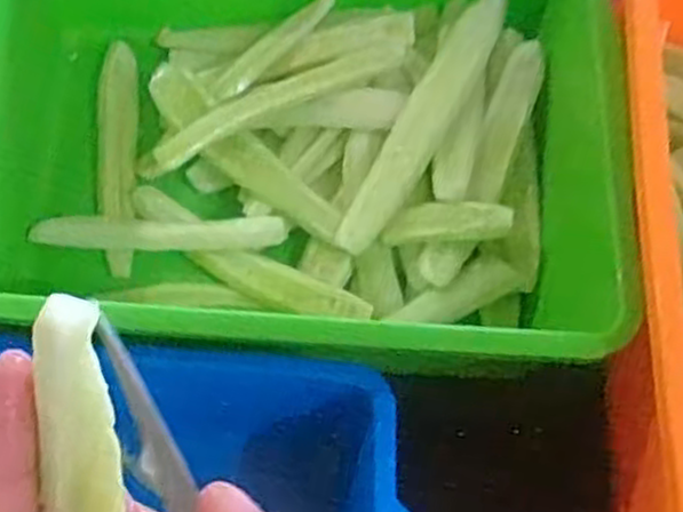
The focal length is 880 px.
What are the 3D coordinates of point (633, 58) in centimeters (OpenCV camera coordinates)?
(15.9, -11.0, 53.1)

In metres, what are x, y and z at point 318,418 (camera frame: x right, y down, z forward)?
(-0.014, 0.089, 0.480)

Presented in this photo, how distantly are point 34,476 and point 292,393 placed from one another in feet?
1.00

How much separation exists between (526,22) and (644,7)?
0.12 metres

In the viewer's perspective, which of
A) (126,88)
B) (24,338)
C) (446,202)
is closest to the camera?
(24,338)

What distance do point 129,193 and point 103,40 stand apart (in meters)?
0.14

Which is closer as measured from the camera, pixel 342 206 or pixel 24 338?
pixel 24 338

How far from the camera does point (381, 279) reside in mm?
587

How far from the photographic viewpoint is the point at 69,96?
2.111ft

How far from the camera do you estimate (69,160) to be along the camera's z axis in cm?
63.0

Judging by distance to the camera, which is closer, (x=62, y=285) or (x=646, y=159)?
(x=646, y=159)

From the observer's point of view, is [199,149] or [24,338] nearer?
[24,338]

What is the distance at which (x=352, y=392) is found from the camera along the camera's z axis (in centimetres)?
47.9

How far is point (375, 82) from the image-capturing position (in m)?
0.63

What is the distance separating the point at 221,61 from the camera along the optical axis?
64.7cm

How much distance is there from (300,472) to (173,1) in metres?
0.38

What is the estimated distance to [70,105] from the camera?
25.33 inches

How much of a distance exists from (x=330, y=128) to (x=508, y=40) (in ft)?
0.43

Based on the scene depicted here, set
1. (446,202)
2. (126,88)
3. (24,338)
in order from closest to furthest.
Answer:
(24,338)
(446,202)
(126,88)

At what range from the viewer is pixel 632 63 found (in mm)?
529

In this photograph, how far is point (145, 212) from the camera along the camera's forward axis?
23.70 inches

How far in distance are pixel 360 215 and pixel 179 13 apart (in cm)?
22.6

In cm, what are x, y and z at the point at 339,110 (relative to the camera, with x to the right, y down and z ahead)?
(-0.5, -10.1, 62.3)
